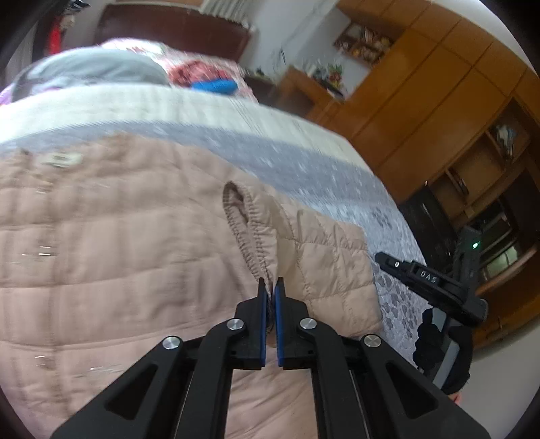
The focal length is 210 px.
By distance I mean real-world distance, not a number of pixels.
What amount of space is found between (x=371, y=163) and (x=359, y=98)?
643 millimetres

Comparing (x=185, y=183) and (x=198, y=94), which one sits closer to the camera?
(x=185, y=183)

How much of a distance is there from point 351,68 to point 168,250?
312.3 centimetres

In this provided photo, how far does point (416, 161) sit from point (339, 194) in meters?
1.301

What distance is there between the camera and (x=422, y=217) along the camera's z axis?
2.927ft

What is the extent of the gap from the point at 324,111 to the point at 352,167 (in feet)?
5.554

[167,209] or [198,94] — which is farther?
[198,94]

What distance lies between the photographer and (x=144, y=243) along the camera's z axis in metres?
0.169

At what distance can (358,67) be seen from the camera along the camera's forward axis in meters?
1.918

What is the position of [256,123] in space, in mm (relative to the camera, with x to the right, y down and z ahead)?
(-29, -240, 426)

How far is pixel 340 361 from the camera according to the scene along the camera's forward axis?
0.053 meters

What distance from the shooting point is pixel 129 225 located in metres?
0.169

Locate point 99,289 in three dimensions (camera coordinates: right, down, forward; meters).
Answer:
(-0.143, 0.050, 0.127)

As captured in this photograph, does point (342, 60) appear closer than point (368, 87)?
No

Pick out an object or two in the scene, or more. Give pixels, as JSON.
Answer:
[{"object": "collar", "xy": [58, 158]}]

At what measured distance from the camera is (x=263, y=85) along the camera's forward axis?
2047 millimetres

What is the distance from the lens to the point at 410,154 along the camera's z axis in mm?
1237

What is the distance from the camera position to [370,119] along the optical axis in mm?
1457
